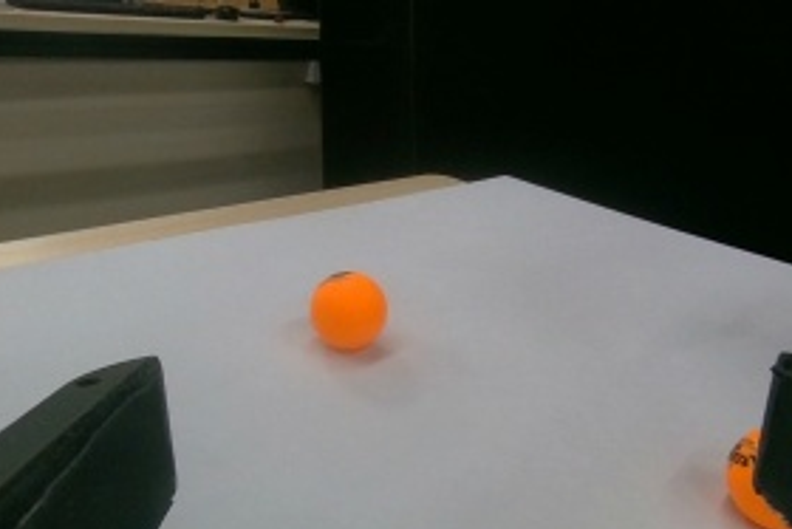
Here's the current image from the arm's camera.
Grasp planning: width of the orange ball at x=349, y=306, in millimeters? Approx. 37 millimeters.
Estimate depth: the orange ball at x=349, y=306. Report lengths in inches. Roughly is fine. Approx. 12 inches.
